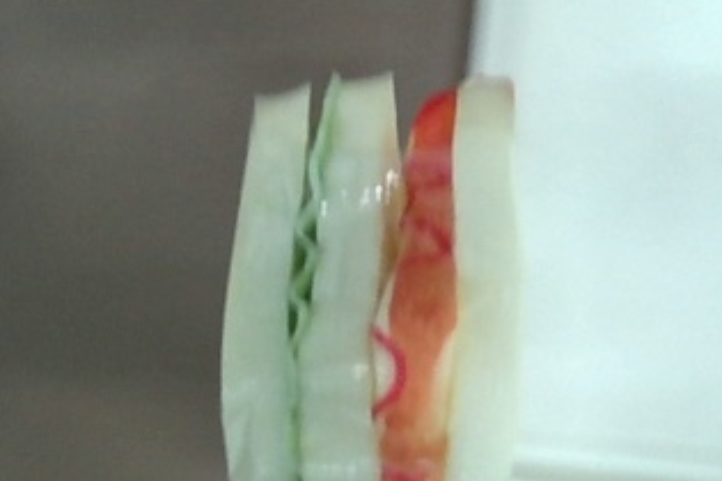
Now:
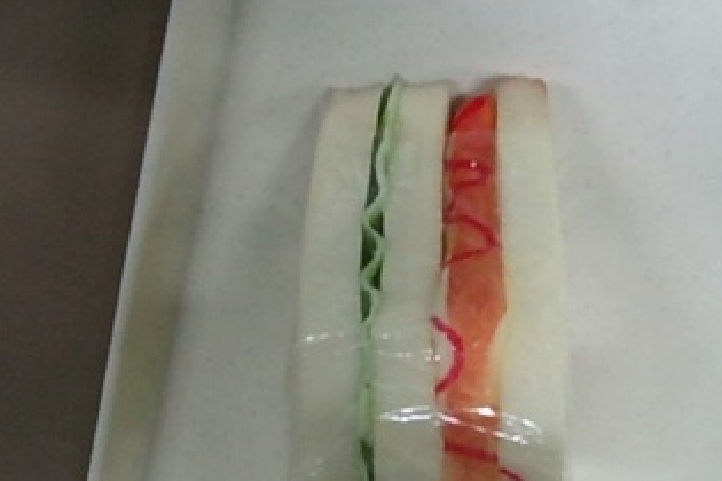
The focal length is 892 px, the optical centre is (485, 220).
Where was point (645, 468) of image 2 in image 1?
out of view
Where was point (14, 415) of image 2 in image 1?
hidden
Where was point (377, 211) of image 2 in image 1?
moved
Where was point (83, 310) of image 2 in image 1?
hidden
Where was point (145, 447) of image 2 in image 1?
hidden
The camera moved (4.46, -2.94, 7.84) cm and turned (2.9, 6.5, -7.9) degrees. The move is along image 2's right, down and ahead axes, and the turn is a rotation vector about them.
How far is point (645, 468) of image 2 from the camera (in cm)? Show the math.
Match in image 1: out of view, so can't triangulate
Depth ≈ 22.9 cm
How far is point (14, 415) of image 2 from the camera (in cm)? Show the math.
Match in image 1: hidden, so can't triangulate
Depth ≈ 22.2 cm
